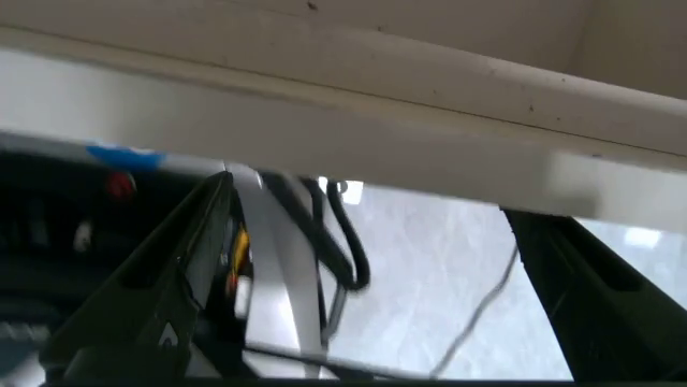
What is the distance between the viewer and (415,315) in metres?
0.782

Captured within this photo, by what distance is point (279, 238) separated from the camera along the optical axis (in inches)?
16.49

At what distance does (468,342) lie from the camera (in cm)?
83.5

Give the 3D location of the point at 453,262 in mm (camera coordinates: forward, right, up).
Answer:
(727, 234, -149)

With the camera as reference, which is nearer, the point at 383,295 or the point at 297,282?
the point at 297,282

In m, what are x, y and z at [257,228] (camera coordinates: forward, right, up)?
(0.406, -0.097, -0.043)

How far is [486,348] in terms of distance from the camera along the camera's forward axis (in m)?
0.852

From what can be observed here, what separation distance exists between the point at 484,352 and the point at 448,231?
1.225 feet

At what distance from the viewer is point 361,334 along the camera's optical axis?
0.813 m

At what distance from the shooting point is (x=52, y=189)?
0.370m

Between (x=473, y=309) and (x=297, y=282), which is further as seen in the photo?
(x=473, y=309)

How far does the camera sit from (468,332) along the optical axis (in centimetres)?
81.8

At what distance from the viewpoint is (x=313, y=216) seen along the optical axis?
1.401 feet

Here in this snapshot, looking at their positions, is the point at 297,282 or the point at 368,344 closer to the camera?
the point at 297,282

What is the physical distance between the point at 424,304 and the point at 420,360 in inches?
7.22

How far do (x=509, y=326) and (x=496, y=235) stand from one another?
26.9 cm

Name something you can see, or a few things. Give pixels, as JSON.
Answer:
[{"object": "pale drawer panel", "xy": [430, 118]}]

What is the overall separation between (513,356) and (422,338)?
25.9 cm
